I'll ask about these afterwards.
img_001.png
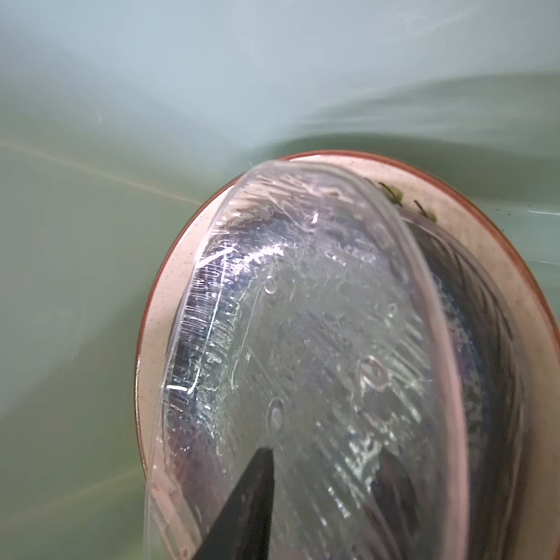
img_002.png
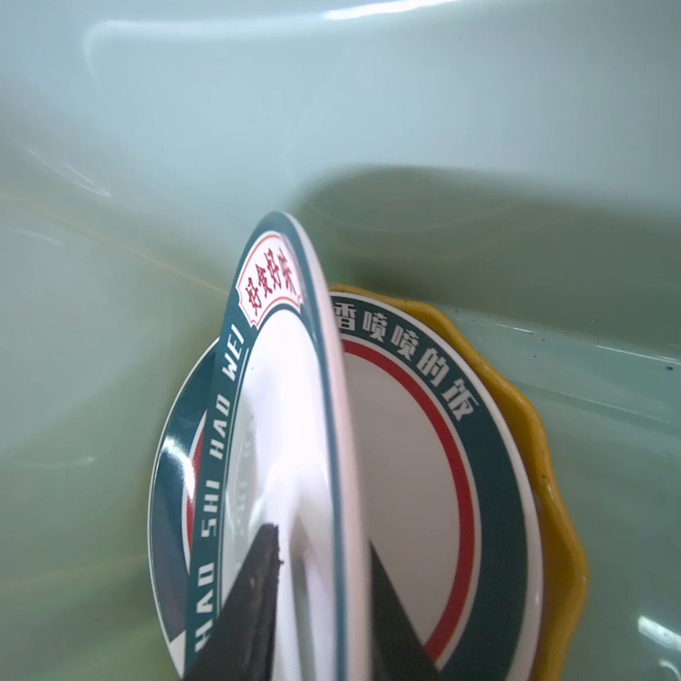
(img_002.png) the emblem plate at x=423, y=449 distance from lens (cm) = 15.4
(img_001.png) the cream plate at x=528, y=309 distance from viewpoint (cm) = 9.7
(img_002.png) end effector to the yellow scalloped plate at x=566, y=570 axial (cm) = 1.3
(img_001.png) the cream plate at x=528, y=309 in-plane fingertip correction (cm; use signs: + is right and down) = (+6.1, -3.5)
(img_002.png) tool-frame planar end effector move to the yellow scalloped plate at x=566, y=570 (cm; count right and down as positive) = (+8.4, +3.4)
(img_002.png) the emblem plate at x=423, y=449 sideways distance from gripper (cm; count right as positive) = +4.8
